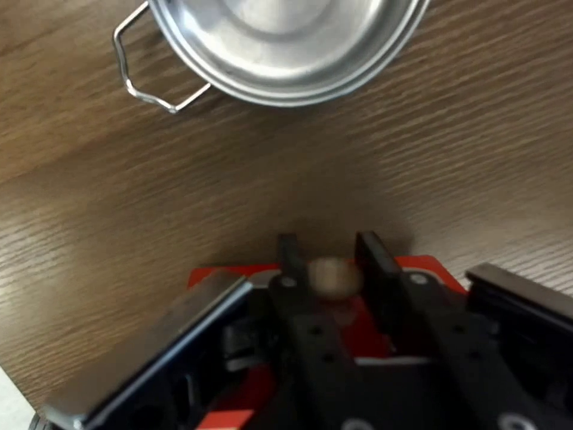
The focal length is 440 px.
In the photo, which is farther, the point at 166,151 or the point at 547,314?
the point at 166,151

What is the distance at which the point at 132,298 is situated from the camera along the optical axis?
0.221 meters

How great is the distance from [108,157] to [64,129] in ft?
0.071

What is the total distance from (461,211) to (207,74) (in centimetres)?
13.6

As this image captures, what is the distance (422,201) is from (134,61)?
0.143 m

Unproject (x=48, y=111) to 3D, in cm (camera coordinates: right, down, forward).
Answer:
(-10.3, -4.5, 18.4)

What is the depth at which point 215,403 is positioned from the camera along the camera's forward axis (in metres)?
0.109

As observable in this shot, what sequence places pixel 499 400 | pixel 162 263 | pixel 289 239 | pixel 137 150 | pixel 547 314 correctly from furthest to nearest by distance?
pixel 162 263 > pixel 137 150 > pixel 289 239 > pixel 547 314 > pixel 499 400

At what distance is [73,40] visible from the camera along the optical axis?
17.4 centimetres

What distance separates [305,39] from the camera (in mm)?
178

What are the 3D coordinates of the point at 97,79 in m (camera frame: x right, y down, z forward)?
(-0.080, -0.057, 0.181)

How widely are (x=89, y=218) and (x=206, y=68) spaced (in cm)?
9.7

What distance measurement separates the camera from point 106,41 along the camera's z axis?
6.92 inches

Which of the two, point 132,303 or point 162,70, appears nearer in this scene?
point 162,70

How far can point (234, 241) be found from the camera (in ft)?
0.700

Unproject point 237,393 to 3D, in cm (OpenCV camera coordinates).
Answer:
(-1.3, 4.8, 11.6)

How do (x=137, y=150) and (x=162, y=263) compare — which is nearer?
(x=137, y=150)

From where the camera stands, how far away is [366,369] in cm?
9.3

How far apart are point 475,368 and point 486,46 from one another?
0.149 metres

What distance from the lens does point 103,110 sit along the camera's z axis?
0.609ft

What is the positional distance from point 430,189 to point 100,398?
17.1 cm

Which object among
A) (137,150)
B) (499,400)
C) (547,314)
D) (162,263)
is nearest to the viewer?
(499,400)

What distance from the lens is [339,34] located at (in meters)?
0.177
